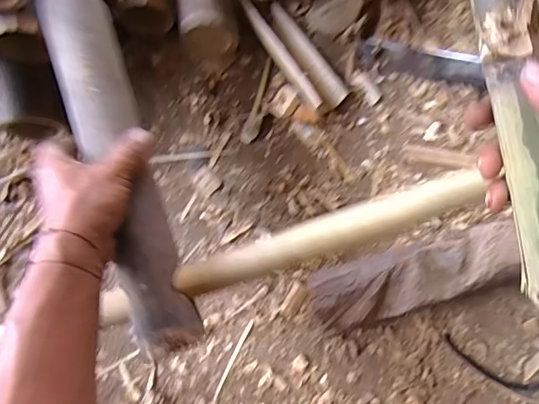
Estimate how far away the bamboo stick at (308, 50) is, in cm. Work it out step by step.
Endpoints: (271, 4), (341, 103)
Real span ≈ 15.3 cm
Apparent span = √((341 − 271)² + (103 − 4)²) = 121 px
Focal length ≈ 430 px
Distance = focal length × real span ÷ apparent span = 430 × 15.3 ÷ 121 = 54.4 cm
